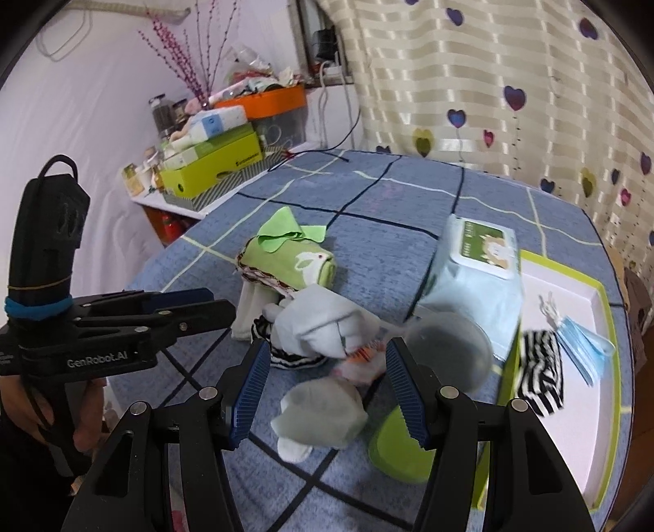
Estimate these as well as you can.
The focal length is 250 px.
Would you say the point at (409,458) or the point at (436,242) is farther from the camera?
The point at (436,242).

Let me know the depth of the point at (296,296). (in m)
0.209 meters.

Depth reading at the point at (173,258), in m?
0.383 meters.

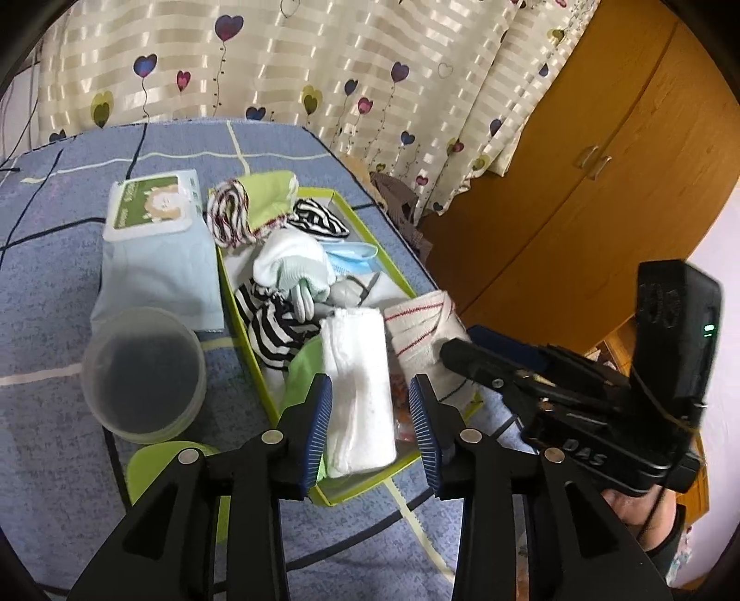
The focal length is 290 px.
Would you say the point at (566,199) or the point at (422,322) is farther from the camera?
The point at (566,199).

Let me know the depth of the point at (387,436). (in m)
0.163 meters.

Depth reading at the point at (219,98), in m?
0.429 meters.

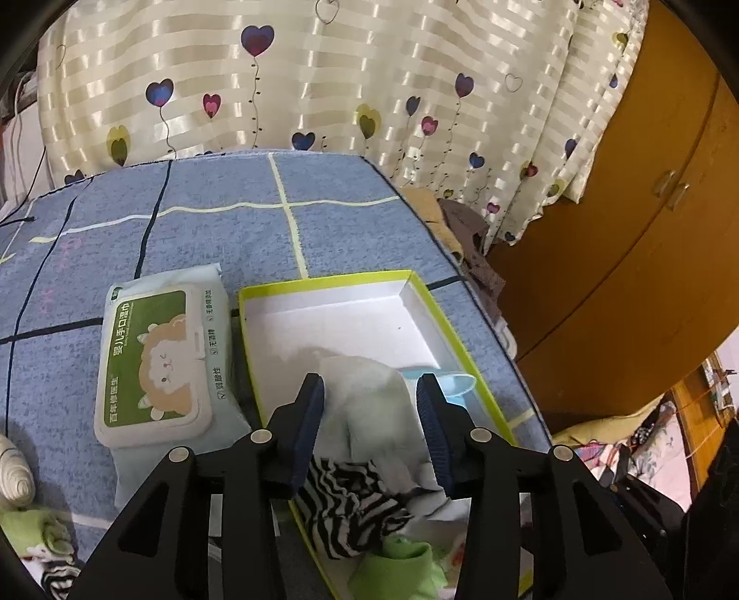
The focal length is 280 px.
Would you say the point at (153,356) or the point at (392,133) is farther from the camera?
The point at (392,133).

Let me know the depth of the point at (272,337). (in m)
0.206 meters.

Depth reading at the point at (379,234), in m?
0.323 meters.

